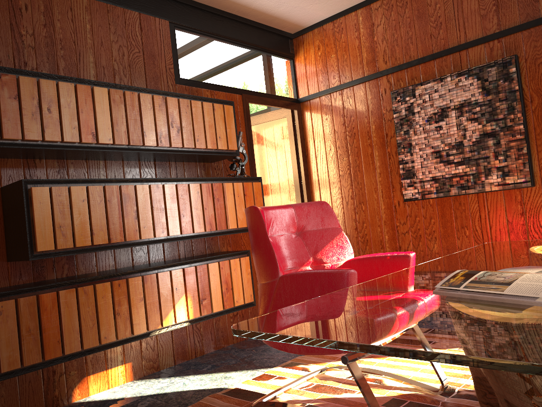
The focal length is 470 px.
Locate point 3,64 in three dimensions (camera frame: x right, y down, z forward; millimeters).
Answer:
(-1434, -742, 2516)

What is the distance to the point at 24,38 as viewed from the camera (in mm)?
2612

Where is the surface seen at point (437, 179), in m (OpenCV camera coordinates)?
(1.22, -0.18, 3.44)

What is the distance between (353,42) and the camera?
394cm

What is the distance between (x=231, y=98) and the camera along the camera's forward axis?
12.2 feet

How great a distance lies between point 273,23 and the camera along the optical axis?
408 centimetres

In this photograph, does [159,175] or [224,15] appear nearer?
[159,175]

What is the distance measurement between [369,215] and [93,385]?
241cm

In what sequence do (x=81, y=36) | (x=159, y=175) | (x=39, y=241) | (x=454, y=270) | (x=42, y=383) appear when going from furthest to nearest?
1. (x=159, y=175)
2. (x=81, y=36)
3. (x=42, y=383)
4. (x=39, y=241)
5. (x=454, y=270)

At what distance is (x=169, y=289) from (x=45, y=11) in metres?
1.76

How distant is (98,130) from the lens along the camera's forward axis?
253 centimetres

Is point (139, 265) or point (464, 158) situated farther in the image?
point (464, 158)

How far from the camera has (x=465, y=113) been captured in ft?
10.8

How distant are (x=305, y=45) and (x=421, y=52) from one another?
3.76 ft

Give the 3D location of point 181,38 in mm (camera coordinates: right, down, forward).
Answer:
(-657, -1214, 3457)

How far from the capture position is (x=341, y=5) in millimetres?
3880

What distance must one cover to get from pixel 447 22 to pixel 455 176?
1123 mm

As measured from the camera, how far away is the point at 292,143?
437 centimetres

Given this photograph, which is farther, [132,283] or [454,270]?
[132,283]

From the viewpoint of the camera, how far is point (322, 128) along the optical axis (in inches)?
166

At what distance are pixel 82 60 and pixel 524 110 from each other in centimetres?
281

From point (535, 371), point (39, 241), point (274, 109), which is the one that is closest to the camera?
point (535, 371)

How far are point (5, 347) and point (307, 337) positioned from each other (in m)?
1.75
